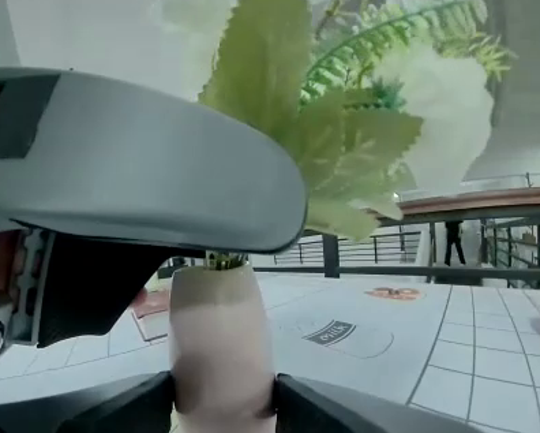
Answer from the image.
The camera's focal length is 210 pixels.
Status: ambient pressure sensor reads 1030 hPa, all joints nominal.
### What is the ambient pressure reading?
1030 hPa

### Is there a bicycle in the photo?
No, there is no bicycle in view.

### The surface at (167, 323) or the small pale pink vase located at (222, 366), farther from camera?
surface at (167, 323)

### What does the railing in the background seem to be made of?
Dark metal

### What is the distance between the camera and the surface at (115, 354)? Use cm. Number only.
19.8

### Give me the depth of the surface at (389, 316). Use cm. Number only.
30.6

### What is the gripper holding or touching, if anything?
It appears to be gripping a pale pinkish vase with artificial-looking leaves and flowers in it.

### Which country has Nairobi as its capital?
Kenya

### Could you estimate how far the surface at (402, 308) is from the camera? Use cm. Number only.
33.7

